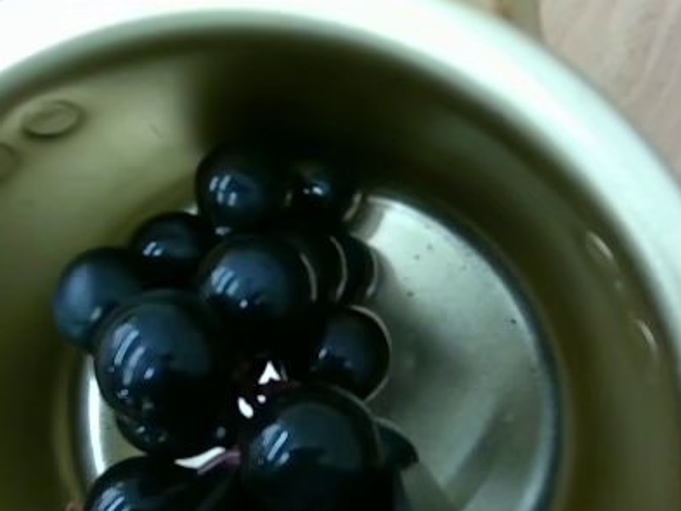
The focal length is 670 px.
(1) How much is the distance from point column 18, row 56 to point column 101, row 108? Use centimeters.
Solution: Somewhere around 1.6 centimeters.
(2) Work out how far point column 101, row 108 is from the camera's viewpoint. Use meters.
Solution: About 0.128 meters.
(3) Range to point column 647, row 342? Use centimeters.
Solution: Point column 647, row 342 sits about 9.6 centimeters away.
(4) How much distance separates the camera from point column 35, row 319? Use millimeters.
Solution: 157 millimeters or so.
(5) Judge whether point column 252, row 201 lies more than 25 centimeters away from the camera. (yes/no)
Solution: no
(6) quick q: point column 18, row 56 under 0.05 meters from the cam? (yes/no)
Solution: no
